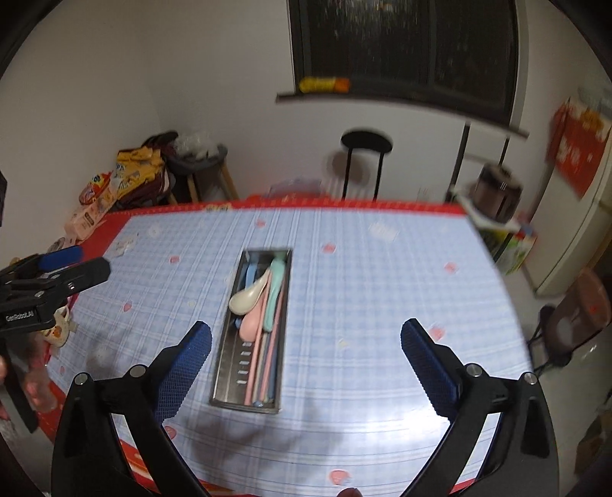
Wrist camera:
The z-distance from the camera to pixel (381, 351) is 32.3 cm.
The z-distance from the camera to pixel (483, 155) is 104.4 cm.
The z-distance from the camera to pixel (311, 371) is 31.2 cm.
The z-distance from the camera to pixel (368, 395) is 27.7 cm.
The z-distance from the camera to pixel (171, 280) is 44.4 cm.
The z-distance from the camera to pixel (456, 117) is 93.5 cm.
